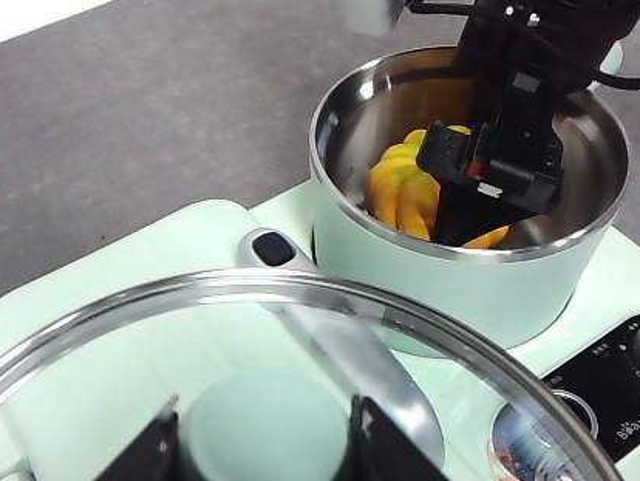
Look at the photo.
### Point (50, 96) — depth in cm?
61

### When you look at this picture and think about how far things are from the camera, which would you say is nearer, point (469, 375) or point (258, 33)?
point (469, 375)

### camera to point (220, 283) distance pls
I need it in cm.
18

### From the viewpoint of this shot, is point (34, 139) under 24 centimetres away? Reply YES or NO.
NO

### Which is the far one, point (139, 341) or point (455, 19)?
point (455, 19)

### what is distance between point (34, 139) and point (455, 19)
I need it in cm.
40

